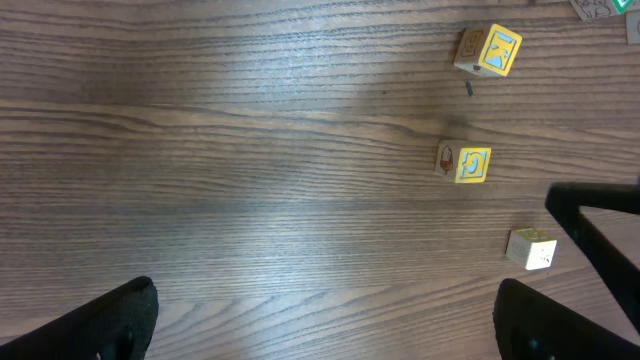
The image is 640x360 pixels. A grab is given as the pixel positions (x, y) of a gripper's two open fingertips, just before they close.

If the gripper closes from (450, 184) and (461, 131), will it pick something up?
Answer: Yes

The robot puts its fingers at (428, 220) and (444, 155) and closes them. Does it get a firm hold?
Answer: No

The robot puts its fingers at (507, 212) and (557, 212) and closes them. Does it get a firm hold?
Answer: No

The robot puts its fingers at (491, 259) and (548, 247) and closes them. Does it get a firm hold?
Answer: Yes

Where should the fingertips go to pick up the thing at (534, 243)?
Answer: [[496, 257], [549, 233]]

